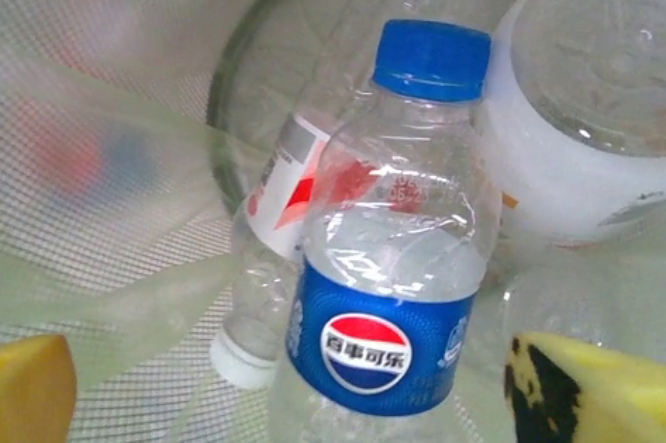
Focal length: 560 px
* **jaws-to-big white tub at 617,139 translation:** 8.6 cm to the right, then 1.3 cm up, then 6.2 cm forward
